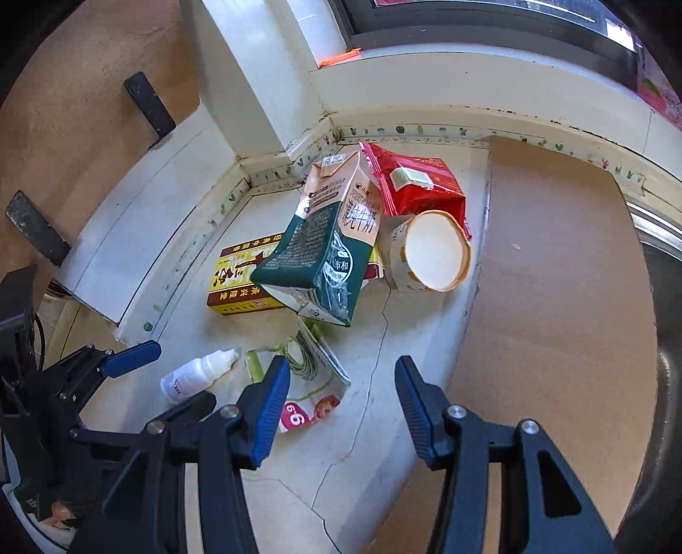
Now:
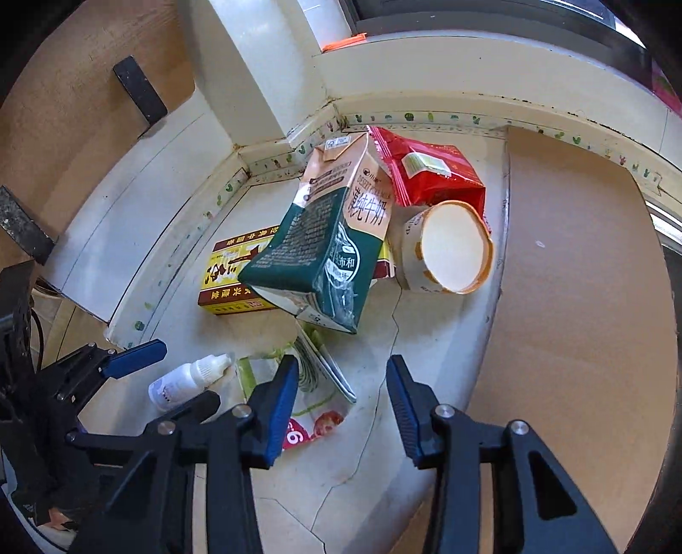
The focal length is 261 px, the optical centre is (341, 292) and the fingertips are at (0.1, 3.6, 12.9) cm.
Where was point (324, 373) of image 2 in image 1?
[323, 361]
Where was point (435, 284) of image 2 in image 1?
[418, 283]
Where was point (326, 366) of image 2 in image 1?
[325, 355]
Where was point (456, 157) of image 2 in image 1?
[440, 170]
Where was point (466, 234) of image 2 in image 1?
[446, 239]
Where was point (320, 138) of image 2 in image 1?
[317, 151]
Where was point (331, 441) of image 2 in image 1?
[329, 422]
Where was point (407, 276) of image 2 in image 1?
[394, 277]
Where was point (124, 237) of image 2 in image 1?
[132, 243]
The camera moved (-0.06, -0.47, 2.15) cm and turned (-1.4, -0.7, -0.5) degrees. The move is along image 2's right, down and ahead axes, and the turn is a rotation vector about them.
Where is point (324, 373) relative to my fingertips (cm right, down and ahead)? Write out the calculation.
In image 1: (323, 361)
Lens distortion: small
With the camera's turn undone = (323, 361) rotated by (1.4, 0.7, 0.5) degrees = (326, 354)
Parallax in y = 354 - 373 = -19 px
Pixels from centre = 354 - 292 = 62 px
Depth = (focal length × move down - pixels from centre × move ahead) / parallax = (261 × (-0.47) - 62 × 2.15) / (-19) = (-122.67 - 133.3) / (-19) = -255.97 / (-19) = 13.5 cm
Right of the camera = (x - centre x) × depth / focal length = (324 - 341) × 13.5 / 261 = -0.9 cm
Down from the camera = (y - centre y) × depth / focal length = (373 - 292) × 13.5 / 261 = 4.2 cm
Offset = (right, down, depth) - fingertips = (-0.9, 4.2, 13.5) - (0.1, 3.6, 12.9) = (-1.0, 0.6, 0.6) cm
Would closing now pinch that exact spot? yes
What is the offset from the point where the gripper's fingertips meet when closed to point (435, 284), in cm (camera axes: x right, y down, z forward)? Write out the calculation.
In image 1: (418, 283)
Lens distortion: too large to triangulate
Depth ≈ 12.6 cm
Right of the camera ≈ 4.7 cm
Down from the camera ≈ -0.4 cm
Offset = (right, down, depth) - fingertips = (4.7, -0.4, 12.6) - (0.1, 3.6, 12.9) = (4.6, -4.0, -0.3) cm
Would closing now pinch that exact spot? no
